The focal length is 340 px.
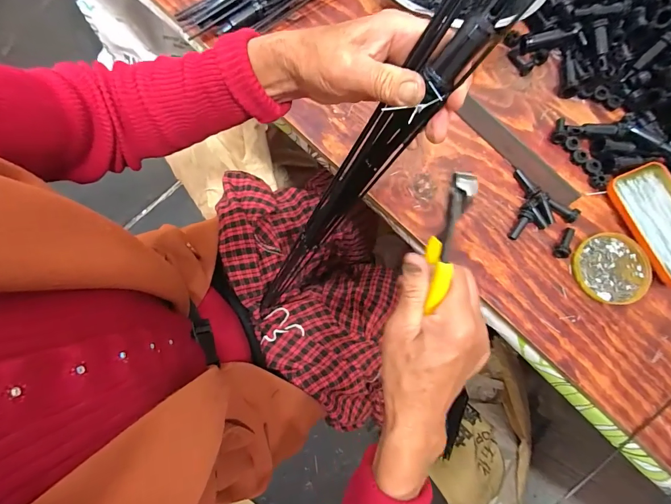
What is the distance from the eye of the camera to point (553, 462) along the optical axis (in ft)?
3.303

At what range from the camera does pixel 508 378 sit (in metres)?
0.956

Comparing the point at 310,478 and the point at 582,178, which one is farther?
the point at 310,478

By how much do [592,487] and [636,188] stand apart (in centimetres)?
81.7

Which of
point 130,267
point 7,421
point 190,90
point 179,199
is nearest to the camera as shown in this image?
point 7,421

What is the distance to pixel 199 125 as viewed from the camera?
0.319 meters

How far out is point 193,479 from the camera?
19.5 centimetres

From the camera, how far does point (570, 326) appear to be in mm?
399

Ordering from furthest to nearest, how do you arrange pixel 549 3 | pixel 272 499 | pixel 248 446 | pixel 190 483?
1. pixel 272 499
2. pixel 549 3
3. pixel 248 446
4. pixel 190 483

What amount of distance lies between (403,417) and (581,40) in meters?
0.537

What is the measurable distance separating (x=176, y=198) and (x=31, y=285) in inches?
45.81

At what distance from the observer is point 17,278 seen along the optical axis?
155 mm

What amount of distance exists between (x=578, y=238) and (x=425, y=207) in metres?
0.190

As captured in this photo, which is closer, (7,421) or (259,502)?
(7,421)

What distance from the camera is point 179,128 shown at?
0.319 m

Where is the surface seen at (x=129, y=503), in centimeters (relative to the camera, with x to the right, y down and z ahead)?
(-9.5, 11.5, 15.9)

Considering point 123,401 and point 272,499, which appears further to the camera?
point 272,499

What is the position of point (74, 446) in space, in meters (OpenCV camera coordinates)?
(-0.125, 0.093, 0.166)

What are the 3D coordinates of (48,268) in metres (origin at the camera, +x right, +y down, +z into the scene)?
(-0.140, 0.008, 0.167)

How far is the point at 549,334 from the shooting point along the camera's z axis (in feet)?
1.299

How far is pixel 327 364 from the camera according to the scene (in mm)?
516

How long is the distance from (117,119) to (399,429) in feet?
1.119

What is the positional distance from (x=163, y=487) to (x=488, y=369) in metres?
0.999
